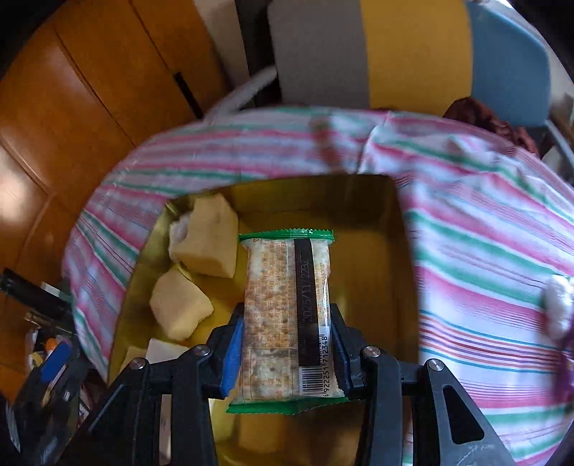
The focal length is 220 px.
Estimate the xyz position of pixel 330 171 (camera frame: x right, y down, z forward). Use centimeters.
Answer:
(5.8, -10.1, 26.5)

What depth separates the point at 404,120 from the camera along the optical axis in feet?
1.063

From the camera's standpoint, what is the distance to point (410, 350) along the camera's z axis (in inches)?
5.04

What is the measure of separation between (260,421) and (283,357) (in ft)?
0.415

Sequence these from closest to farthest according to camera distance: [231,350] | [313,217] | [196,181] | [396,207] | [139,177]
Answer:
1. [231,350]
2. [396,207]
3. [313,217]
4. [196,181]
5. [139,177]

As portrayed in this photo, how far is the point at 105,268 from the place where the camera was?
323 millimetres

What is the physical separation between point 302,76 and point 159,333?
3.075 feet

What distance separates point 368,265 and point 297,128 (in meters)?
0.270

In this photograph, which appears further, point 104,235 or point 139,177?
point 139,177

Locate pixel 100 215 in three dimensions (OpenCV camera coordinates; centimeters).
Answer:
(-50.9, -9.7, 44.1)

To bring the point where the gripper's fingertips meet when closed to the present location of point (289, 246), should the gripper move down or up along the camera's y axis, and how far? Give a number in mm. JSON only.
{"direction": "up", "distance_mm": 39}

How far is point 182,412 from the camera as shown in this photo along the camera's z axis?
0.148 feet

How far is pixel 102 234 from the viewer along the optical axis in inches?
15.22

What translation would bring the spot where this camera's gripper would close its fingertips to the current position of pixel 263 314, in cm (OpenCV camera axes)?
(-1.1, -0.7, -3.0)

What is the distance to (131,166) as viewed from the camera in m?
0.522

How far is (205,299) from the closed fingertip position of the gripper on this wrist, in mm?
107

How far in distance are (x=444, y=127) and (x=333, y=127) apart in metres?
0.214

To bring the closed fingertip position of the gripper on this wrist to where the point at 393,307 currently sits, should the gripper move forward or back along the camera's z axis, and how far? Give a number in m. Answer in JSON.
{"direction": "forward", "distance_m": 0.043}

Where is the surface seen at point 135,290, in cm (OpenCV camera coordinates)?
(-17.2, 4.5, 20.8)

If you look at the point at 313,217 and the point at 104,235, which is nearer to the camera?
the point at 313,217

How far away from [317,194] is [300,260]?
0.422 ft

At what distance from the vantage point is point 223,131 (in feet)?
1.320

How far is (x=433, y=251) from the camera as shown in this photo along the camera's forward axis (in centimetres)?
18.0

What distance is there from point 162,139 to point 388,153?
23.95 inches

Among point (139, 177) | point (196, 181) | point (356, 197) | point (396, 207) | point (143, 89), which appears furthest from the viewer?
point (143, 89)

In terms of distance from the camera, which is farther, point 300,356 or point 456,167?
point 456,167

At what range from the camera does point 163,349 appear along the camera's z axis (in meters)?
0.147
